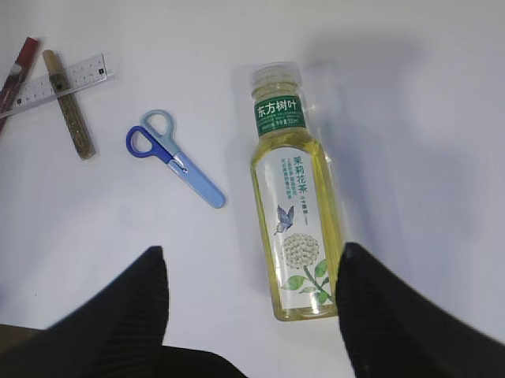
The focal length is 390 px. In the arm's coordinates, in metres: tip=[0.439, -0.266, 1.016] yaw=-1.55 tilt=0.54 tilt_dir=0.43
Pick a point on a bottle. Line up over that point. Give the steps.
Bottle: at (292, 179)
Spot straight below the gripper: (300, 222)
Offset right in the picture ≈ -0.005 m
Offset up in the picture ≈ 0.032 m
Picture right, in the arm's axes = (cos(yaw), sin(yaw)) = (cos(-1.55), sin(-1.55)) = (0.021, -1.000)
Picture up, in the arm's axes = (-sin(yaw), cos(yaw)) = (1.000, 0.021)
Move = offset right × picture right + offset up × picture up = -0.005 × (0.021, -1.000) + 0.032 × (1.000, 0.021) = (0.032, 0.006) m
Target = tip + move = (0.439, -0.266) + (0.032, 0.006) = (0.471, -0.260) m
Length of the move = √(0.032² + 0.006²) = 0.033 m
Already lined up (within 0.02 m)? 0.033 ≥ 0.02, so no
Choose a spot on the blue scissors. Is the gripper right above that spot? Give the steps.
Blue scissors: at (166, 149)
Spot straight below the gripper: (300, 222)
Offset right in the picture ≈ -0.136 m
Offset up in the picture ≈ 0.068 m
Picture right, in the arm's axes = (cos(yaw), sin(yaw)) = (cos(-1.55), sin(-1.55)) = (0.021, -1.000)
Picture up, in the arm's axes = (-sin(yaw), cos(yaw)) = (1.000, 0.021)
Move = offset right × picture right + offset up × picture up = -0.136 × (0.021, -1.000) + 0.068 × (1.000, 0.021) = (0.065, 0.137) m
Target = tip + move = (0.439, -0.266) + (0.065, 0.137) = (0.504, -0.129) m
Length of the move = √(0.065² + 0.137²) = 0.152 m
Lined up (within 0.02 m)? 0.152 ≥ 0.02, so no
